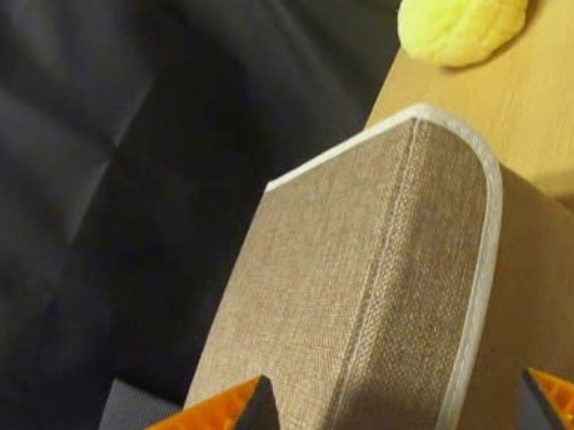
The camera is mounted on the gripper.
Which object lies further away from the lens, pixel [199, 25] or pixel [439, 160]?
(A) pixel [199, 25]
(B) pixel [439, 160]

(A)

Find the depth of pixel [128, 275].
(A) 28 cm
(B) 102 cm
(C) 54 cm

(B)

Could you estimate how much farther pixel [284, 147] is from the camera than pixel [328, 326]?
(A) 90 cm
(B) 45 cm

(A)

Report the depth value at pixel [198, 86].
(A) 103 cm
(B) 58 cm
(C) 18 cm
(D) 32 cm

(A)

